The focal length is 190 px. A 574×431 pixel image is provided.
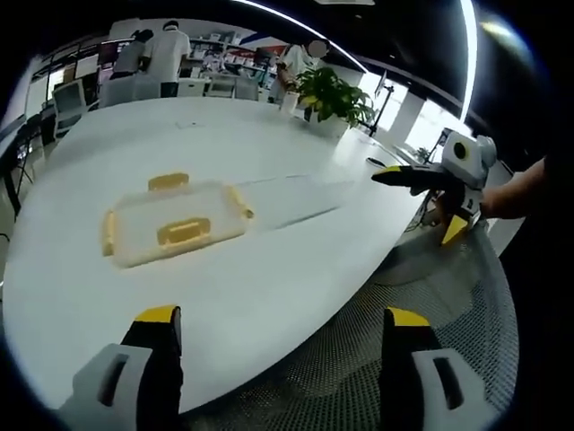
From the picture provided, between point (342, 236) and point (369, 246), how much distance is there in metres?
0.06

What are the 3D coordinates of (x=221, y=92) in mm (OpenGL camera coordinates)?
(-986, 2053, -2394)

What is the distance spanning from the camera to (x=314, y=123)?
802mm

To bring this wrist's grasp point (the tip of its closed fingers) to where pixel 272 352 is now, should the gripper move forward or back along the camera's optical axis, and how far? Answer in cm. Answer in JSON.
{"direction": "forward", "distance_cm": 1.9}

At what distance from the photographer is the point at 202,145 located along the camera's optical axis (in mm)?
385

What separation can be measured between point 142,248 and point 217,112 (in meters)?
0.68

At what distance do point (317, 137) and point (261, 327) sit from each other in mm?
781

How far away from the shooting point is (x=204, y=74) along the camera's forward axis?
10.210 feet

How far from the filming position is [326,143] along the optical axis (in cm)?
73.5

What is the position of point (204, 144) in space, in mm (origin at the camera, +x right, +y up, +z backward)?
(-187, 183, -391)

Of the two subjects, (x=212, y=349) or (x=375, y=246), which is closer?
(x=212, y=349)

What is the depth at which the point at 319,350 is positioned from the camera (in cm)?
15.6

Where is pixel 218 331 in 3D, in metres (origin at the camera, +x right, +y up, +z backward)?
(-0.059, -0.098, -0.142)

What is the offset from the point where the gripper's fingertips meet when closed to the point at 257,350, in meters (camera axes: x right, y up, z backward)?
(-0.021, -0.064, -0.017)

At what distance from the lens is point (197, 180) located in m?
0.29

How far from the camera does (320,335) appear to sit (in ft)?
0.56

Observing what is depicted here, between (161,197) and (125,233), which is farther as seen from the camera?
(161,197)

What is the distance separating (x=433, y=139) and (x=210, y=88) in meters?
5.22

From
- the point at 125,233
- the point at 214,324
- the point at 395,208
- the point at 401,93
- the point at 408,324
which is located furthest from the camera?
the point at 401,93

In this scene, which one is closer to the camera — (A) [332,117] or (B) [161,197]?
(B) [161,197]

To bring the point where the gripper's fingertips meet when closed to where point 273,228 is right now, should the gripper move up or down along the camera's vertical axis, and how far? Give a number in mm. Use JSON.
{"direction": "up", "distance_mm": 42}

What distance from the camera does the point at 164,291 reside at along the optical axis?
0.15 m

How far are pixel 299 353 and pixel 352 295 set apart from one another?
4.16 inches

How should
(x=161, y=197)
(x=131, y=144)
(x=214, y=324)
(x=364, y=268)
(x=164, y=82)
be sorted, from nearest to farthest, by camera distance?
(x=214, y=324) → (x=161, y=197) → (x=364, y=268) → (x=131, y=144) → (x=164, y=82)

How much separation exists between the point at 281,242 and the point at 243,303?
9.8 centimetres

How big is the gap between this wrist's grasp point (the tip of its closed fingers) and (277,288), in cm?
7.5

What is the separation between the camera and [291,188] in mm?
356
